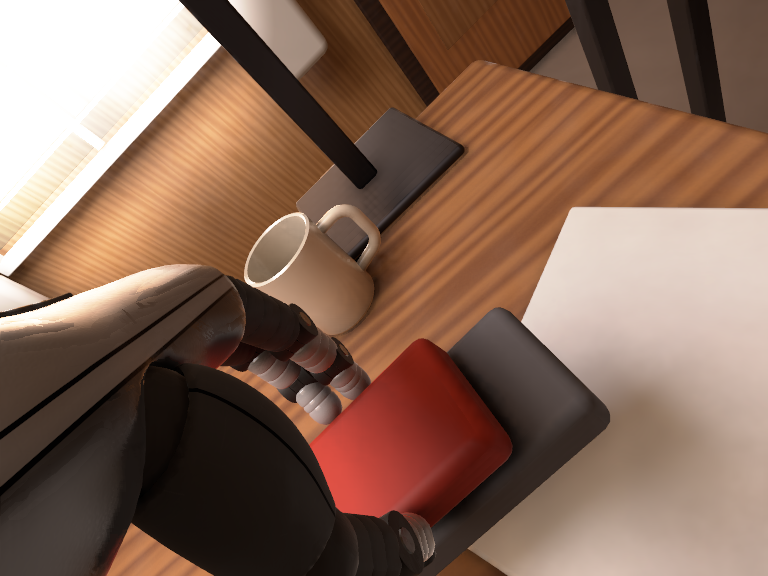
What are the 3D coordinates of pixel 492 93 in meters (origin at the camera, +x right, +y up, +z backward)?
(0.115, 0.206, -0.494)

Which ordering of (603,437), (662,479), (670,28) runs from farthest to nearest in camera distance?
(670,28)
(603,437)
(662,479)

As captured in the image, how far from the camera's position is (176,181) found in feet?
5.019

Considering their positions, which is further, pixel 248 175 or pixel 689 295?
pixel 248 175

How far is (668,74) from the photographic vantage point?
134.7 centimetres

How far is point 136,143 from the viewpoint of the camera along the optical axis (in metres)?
1.429

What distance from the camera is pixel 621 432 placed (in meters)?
0.244

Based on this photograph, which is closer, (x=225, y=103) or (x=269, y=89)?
(x=269, y=89)

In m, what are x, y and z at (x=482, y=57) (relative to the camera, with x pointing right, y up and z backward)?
(0.348, 0.814, -1.645)

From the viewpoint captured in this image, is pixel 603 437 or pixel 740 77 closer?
pixel 603 437

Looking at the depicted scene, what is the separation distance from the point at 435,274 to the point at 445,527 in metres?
0.256

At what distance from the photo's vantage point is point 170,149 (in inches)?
58.01

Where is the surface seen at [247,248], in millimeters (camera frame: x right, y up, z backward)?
(-512, 148, -1749)

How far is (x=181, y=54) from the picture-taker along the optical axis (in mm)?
1355

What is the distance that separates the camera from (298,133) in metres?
1.601

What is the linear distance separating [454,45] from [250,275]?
58.20 inches

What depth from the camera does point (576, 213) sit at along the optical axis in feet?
1.103

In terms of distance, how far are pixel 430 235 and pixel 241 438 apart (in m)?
0.366

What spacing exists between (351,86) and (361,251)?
4.228 feet

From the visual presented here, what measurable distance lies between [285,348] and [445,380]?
5.8 cm

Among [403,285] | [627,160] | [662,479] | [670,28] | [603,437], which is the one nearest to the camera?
[662,479]

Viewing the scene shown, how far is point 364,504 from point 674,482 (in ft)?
0.510

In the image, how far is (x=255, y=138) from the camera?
1.555m
